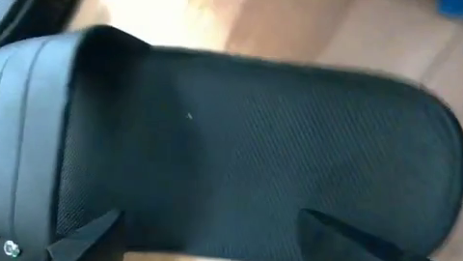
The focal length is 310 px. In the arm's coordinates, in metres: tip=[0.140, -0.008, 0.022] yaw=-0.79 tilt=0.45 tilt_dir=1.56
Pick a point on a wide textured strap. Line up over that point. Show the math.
Wide textured strap: at (19, 97)
Where the gripper would land: (227, 218)
Gap right in the image ≈ -0.072 m
Gap up in the image ≈ 0.046 m
Image right, in the arm's axes = (cos(yaw), sin(yaw)) = (cos(-0.79), sin(-0.79)) = (0.704, -0.710)
Image up, in the arm's axes = (-sin(yaw), cos(yaw)) = (0.710, 0.704)
Move = gap right * image right + gap up * image up = -0.072 * (0.704, -0.710) + 0.046 * (0.710, 0.704) = (-0.018, 0.084) m
Goal = tip + move = (0.140, -0.008) + (-0.018, 0.084) = (0.122, 0.076) m
Length of the move = sqrt((-0.018)^2 + 0.084^2) = 0.086 m
Already lined up (within 0.02 m)? 0.086 >= 0.02, so no
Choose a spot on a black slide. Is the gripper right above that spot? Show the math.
Black slide: at (205, 140)
Where the gripper would land: (227, 218)
Gap right in the image ≈ -0.008 m
Gap up in the image ≈ 0.030 m
Image right, in the arm's axes = (cos(yaw), sin(yaw)) = (cos(-0.79), sin(-0.79)) = (0.704, -0.710)
Image up, in the arm's axes = (-sin(yaw), cos(yaw)) = (0.710, 0.704)
Move = gap right * image right + gap up * image up = -0.008 * (0.704, -0.710) + 0.030 * (0.710, 0.704) = (0.016, 0.027) m
Goal = tip + move = (0.140, -0.008) + (0.016, 0.027) = (0.156, 0.019) m
Length of the move = sqrt(0.016^2 + 0.027^2) = 0.031 m
Lined up (within 0.02 m)? 0.031 >= 0.02, so no
